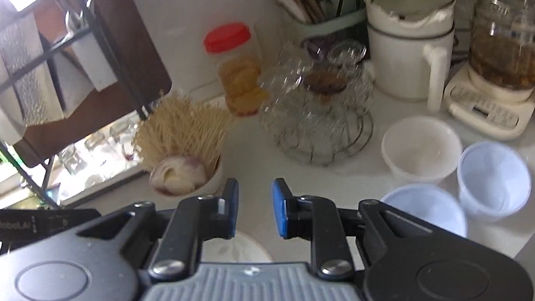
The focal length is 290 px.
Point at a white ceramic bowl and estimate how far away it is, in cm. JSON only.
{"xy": [421, 148], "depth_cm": 38.4}
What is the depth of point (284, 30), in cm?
56.0
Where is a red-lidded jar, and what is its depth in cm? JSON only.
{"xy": [230, 45], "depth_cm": 50.7}
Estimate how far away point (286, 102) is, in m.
0.402
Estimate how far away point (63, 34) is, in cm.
36.7
